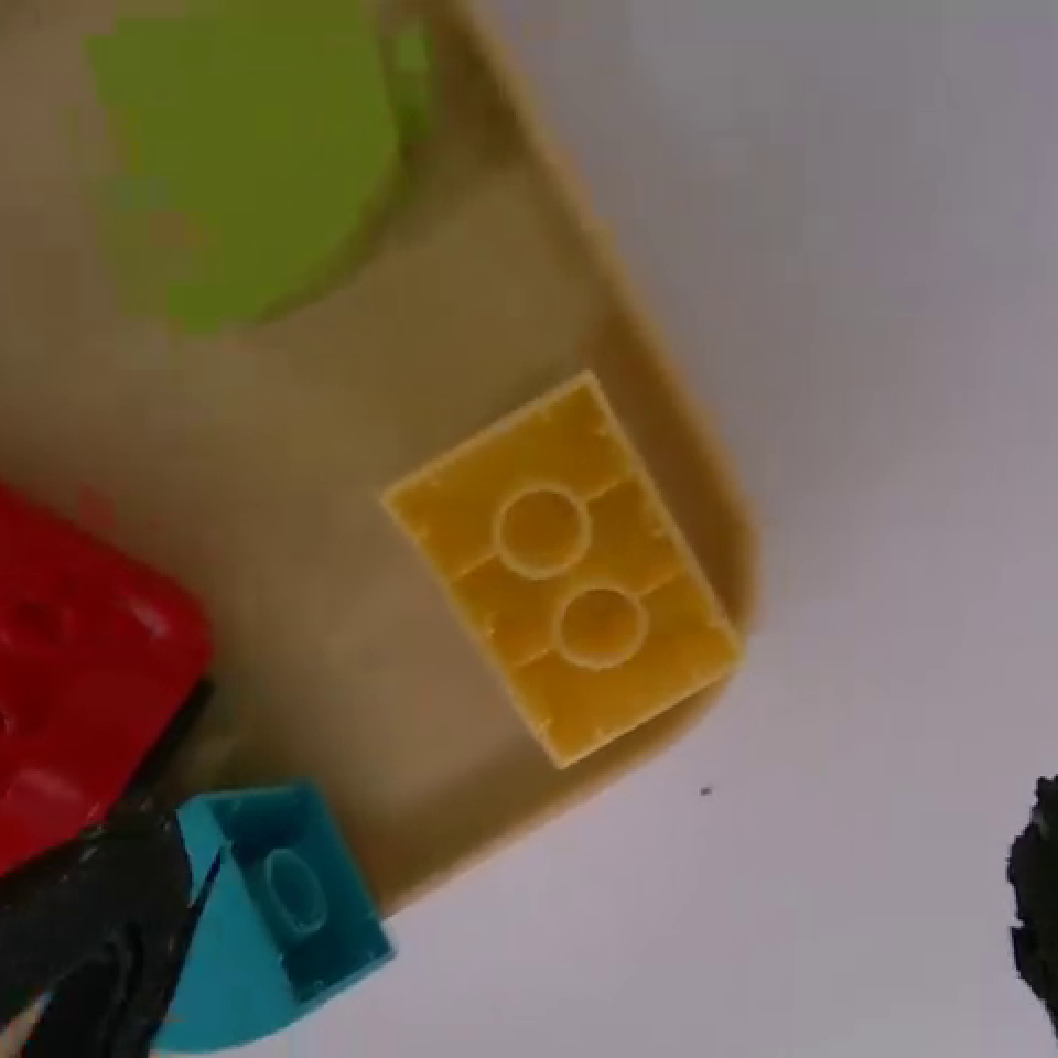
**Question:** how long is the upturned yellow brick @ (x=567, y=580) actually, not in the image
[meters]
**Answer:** It comes to about 0.048 m.

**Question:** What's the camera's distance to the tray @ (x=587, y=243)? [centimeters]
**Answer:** Depth: 12.7 cm.

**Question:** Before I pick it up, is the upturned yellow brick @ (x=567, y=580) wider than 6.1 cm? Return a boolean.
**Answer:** false

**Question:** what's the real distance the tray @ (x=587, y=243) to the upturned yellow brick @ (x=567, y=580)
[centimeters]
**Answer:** Around 5.0 cm, point to point.

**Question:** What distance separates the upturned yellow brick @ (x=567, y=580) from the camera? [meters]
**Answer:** Depth: 0.123 m.

